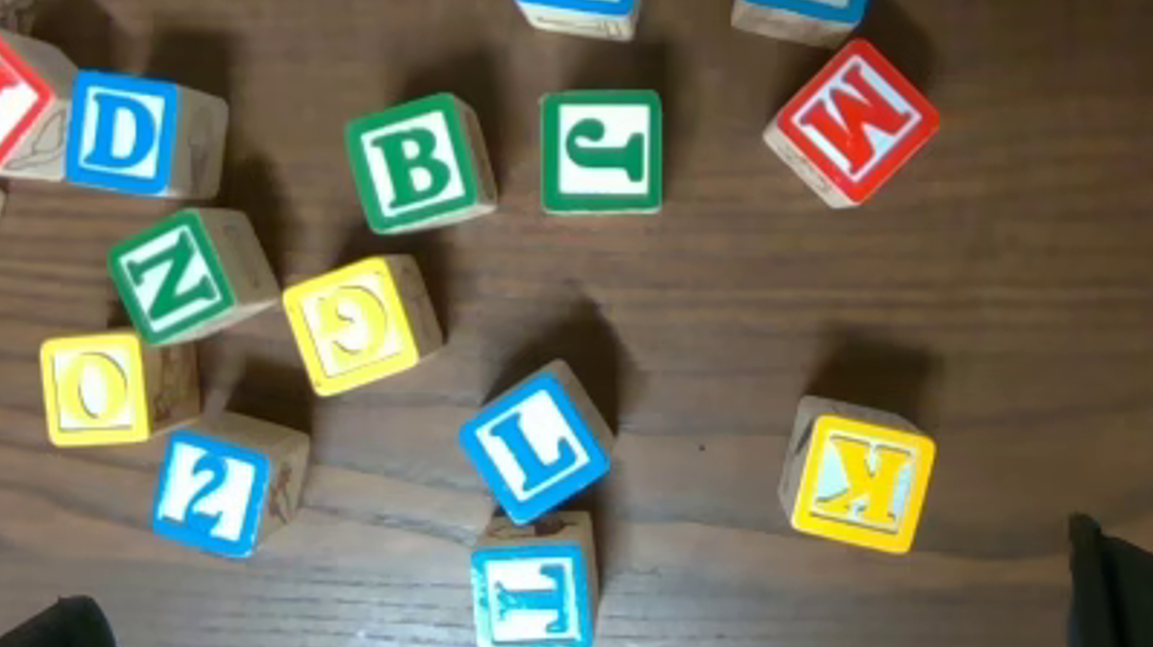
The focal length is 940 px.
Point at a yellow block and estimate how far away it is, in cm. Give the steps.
Position in the image: (868, 457)
Edge pixels: (805, 469), (923, 498)
Apparent span = √((923 - 805)² + (498 - 469)²) = 122 px
Real span ≈ 3.0 cm
Depth = focal length × real span / apparent span = 940 × 3.0 / 122 = 23.1 cm
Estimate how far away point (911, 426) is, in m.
0.243
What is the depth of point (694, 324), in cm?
26.6
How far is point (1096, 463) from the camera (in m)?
0.256
